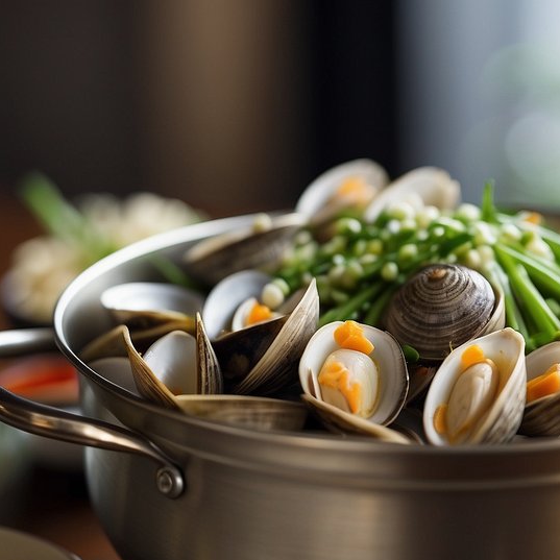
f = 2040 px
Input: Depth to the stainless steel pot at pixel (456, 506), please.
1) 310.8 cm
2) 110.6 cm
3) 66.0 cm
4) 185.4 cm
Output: 3)
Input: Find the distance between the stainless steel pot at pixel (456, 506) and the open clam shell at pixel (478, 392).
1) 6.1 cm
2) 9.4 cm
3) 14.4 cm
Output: 1)
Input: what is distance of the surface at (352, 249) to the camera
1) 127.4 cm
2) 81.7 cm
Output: 2)
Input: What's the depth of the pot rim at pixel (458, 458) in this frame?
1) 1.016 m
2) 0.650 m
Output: 2)
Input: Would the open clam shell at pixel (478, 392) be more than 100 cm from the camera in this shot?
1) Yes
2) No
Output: 2)
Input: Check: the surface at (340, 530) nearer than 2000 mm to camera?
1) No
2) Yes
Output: 2)
